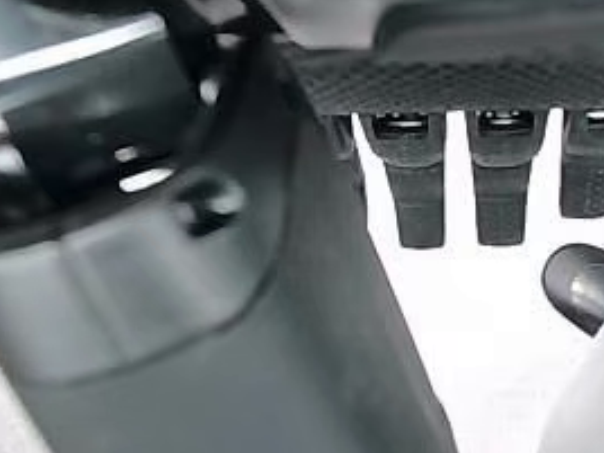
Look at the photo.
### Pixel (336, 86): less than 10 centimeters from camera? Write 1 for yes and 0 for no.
1

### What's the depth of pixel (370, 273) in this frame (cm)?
7.4 centimeters

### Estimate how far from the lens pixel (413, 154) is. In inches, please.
5.3 inches

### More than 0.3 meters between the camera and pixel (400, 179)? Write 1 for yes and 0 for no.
0

